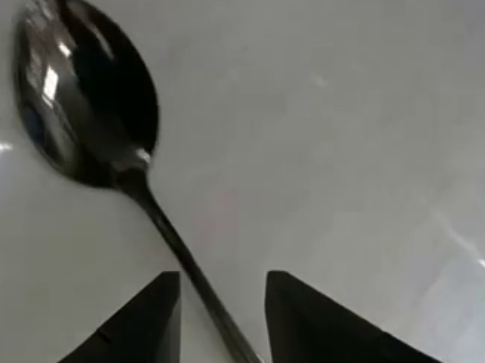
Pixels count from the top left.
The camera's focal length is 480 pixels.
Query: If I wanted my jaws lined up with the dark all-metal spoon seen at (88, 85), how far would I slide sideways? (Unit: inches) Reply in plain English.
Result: My estimate is 1.6 in to the left.
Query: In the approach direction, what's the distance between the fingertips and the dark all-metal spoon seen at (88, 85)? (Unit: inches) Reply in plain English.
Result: Looks like 1.7 in.
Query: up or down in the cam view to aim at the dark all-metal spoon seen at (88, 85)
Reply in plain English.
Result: Should be up.
